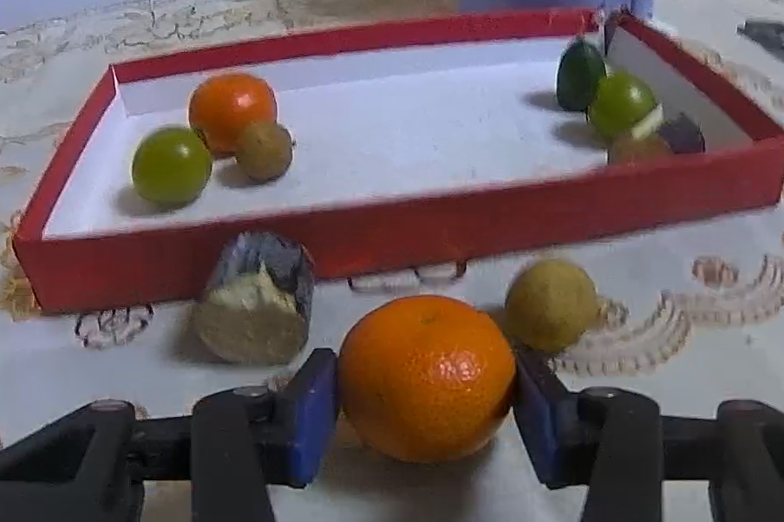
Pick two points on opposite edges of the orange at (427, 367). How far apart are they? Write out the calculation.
True span ≈ 3.9 cm
Edges: (427, 296), (427, 462)
Apparent span = 462 - 296 = 166 px
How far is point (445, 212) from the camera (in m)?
0.22
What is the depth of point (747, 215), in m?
0.26
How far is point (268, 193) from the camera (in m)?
0.28
